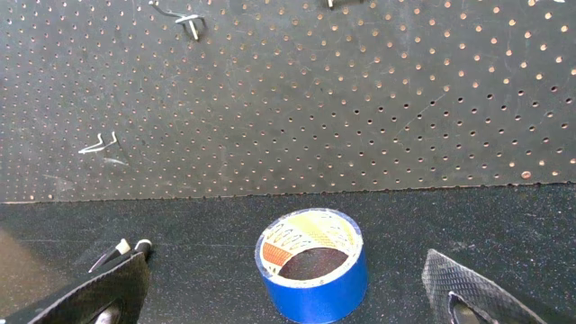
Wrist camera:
Q1. If this photo were rotated 180 degrees, would the pegboard at <376, 94> end up left of centre?
A1. yes

Q2. If the photo were rotated a quarter turn counterclockwise, would the pegboard at <376, 94> end up nearer the top or bottom?
A2. top

